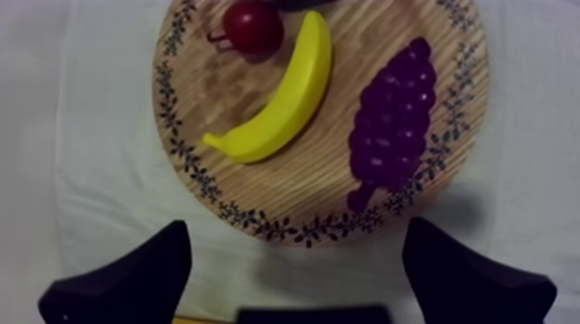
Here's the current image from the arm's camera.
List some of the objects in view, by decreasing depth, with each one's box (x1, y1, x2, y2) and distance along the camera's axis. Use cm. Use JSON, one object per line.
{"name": "round wooden board", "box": [153, 0, 489, 247], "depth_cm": 30.0}
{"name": "red toy cherry", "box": [208, 0, 284, 55], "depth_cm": 25.9}
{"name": "yellow toy banana", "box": [203, 11, 332, 164], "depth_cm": 25.5}
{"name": "purple toy grapes", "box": [347, 38, 437, 213], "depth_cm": 21.1}

